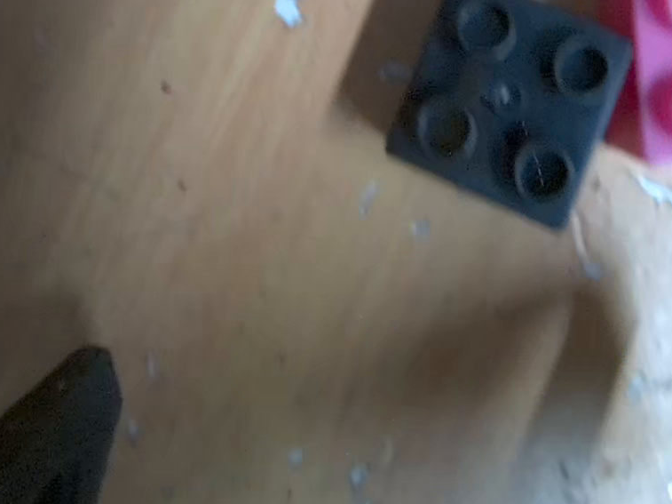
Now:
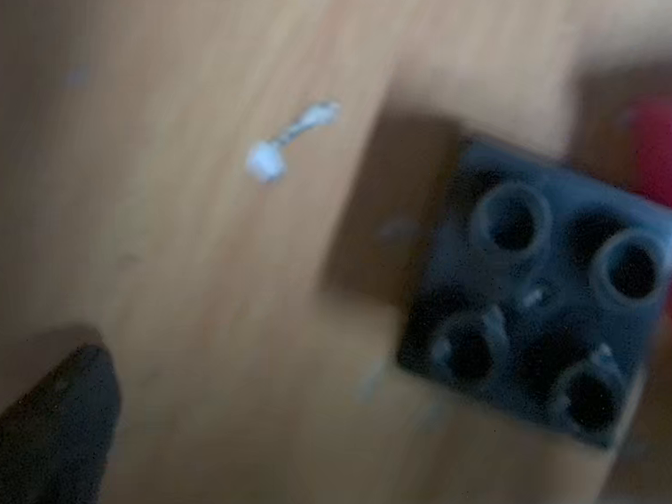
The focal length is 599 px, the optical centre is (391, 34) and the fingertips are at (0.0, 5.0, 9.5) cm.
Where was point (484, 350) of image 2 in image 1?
[460, 126]
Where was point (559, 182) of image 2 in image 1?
[531, 8]
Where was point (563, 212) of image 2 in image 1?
[530, 26]
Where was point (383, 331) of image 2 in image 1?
[380, 144]
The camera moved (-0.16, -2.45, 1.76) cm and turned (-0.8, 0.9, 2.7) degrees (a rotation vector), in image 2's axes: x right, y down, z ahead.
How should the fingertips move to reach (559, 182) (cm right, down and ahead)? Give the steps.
In image 1: (531, 8)
Lens distortion: small
Corrected for the turn = (531, 8) rotated by (0.8, -0.9, -2.7) degrees = (520, -7)
Shift in y = -7 - 182 = -189 px
Pixels from centre = -7 - 34 = -41 px
Depth = (focal length * move down - pixels from centre * move ahead) / shift = (599 * (-2.45) - (-41) * 1.76) / (-189) = (-1467.55 - (-72.16)) / (-189) = -1395.39 / (-189) = 7.4 cm
Right of the camera = (x - centre x) * depth / focal length = (559 - 391) * 7.4 / 599 = 2.1 cm
Down from the camera = (y - centre y) * depth / focal length = (182 - 34) * 7.4 / 599 = 1.8 cm
Offset = (right, down, depth) - fingertips = (2.1, 1.8, 7.4) - (0.0, 5.0, 9.5) = (2.1, -3.2, -2.1) cm
Between the fingers? no
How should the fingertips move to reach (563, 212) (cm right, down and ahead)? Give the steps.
In image 1: (530, 26)
Lens distortion: small
Corrected for the turn = (530, 26) rotated by (0.8, -0.9, -2.7) degrees = (519, 11)
Shift in y = 11 - 212 = -201 px
Pixels from centre = 11 - 34 = -23 px
Depth = (focal length * move down - pixels from centre * move ahead) / shift = (599 * (-2.45) - (-23) * 1.76) / (-201) = (-1467.55 - (-40.48)) / (-201) = -1427.07 / (-201) = 7.1 cm
Right of the camera = (x - centre x) * depth / focal length = (563 - 391) * 7.1 / 599 = 2.0 cm
Down from the camera = (y - centre y) * depth / focal length = (212 - 34) * 7.1 / 599 = 2.1 cm
Offset = (right, down, depth) - fingertips = (2.0, 2.1, 7.1) - (0.0, 5.0, 9.5) = (2.0, -2.9, -2.4) cm
Between the fingers? no
